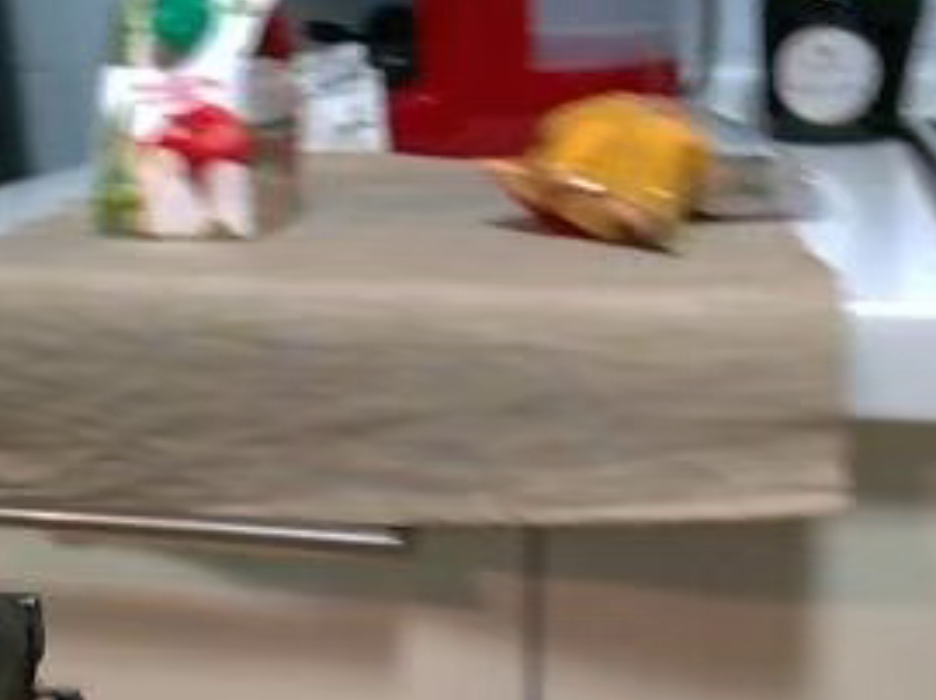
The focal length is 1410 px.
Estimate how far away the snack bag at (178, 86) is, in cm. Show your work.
True size ~ 7.9 cm
Edges: (102, 86), (296, 86)
Size in pixels = 296 - 102 = 194 px
Distance = focal length * true size / size in pixels = 1410 * 7.9 / 194 = 57.4 cm
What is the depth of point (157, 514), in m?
0.519
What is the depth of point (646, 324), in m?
0.446
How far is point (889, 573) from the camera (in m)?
0.478
